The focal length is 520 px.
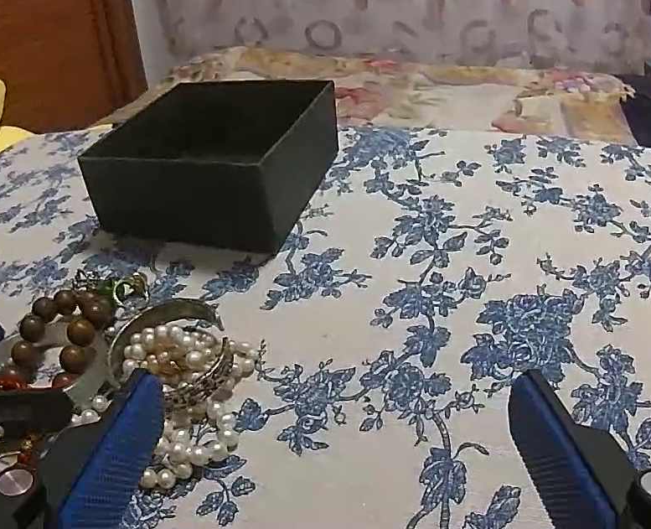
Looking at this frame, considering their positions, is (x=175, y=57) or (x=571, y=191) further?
(x=175, y=57)

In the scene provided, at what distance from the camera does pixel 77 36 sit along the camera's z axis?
1171mm

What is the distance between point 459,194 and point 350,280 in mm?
103

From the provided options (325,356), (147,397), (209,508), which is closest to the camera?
(147,397)

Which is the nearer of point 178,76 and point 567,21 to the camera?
point 178,76

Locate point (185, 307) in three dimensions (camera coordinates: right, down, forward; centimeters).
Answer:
(-6.7, 2.1, 24.1)

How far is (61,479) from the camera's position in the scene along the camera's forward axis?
0.070 metres

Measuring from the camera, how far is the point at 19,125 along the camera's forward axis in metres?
1.026

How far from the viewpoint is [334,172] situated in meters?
0.354

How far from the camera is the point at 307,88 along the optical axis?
0.345 m

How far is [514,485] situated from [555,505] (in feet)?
0.308

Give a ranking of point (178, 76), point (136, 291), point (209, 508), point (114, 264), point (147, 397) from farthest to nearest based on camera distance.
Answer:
point (178, 76) > point (114, 264) > point (136, 291) > point (209, 508) > point (147, 397)

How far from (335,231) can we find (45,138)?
0.379 meters

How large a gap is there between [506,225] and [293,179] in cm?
12.6

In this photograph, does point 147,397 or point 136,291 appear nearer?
point 147,397

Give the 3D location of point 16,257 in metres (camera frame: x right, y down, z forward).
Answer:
(-0.213, -0.003, 0.311)

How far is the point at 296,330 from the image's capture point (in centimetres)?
23.9

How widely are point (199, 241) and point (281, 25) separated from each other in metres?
2.074

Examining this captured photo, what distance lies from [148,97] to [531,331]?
132.9 cm

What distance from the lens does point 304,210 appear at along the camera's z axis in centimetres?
32.0

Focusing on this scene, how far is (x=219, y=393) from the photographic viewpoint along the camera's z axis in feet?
0.699

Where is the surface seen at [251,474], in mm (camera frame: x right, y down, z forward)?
(-28, 79, 182)

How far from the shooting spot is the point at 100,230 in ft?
1.070
